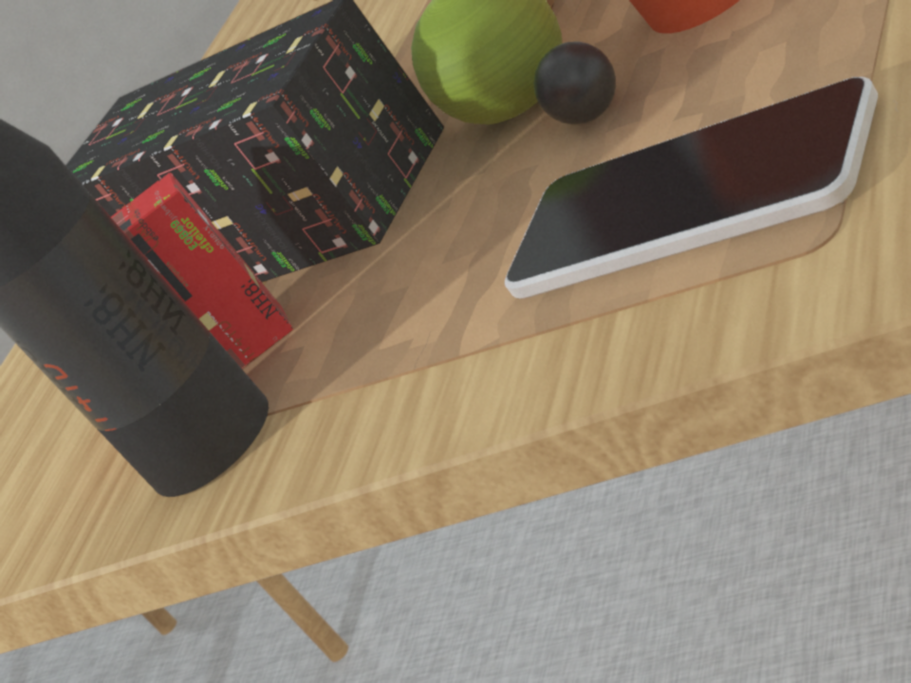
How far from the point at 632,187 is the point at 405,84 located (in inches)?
7.47

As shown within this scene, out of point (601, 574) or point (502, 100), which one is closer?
point (502, 100)

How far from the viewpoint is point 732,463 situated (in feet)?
6.154

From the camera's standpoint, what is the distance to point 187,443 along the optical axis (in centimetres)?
66.1

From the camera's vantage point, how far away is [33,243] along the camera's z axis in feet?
2.019

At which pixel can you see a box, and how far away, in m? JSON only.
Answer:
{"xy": [275, 140], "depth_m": 0.724}

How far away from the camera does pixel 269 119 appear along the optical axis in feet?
2.351

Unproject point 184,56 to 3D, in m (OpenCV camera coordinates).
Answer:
(-0.615, -0.647, 3.795)

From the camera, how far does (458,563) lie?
6.681ft

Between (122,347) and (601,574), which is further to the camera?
(601,574)

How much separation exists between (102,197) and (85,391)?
0.166 metres

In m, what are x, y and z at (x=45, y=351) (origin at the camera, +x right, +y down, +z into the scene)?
(-0.157, 0.004, 0.639)

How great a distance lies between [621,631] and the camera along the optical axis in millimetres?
1773

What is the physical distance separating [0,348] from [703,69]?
2.960 metres

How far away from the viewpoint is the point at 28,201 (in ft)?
2.010

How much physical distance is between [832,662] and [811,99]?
1.065m

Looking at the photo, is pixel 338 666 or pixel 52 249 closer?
pixel 52 249

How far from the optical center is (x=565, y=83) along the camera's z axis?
69.4 centimetres
